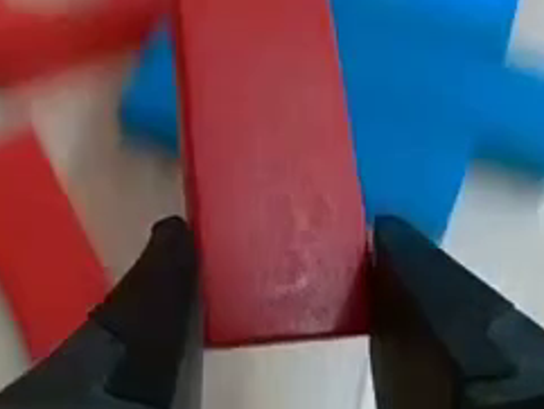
Question: Which one's further back, point (427, 62) or point (414, 392)? Answer in a sentence.
Answer: Point (427, 62) is further.

Question: Along the viewing direction, how far away is point (64, 89)? Tell me briefly.
Answer: Depth: 21.0 centimeters.

Question: Quick one: depth of point (538, 373)? Tell me briefly.
Answer: Depth: 6.8 centimeters.

Question: Need to know if point (536, 242) is further from the camera than point (256, 75).
Answer: yes

Question: What's the depth of point (380, 166) in this frame? Tell me briefly.
Answer: About 18.9 centimeters.

Question: Calculate the distance from point (64, 89) to point (538, 373). Tell me briefly.
Answer: Approximately 17.2 centimeters.

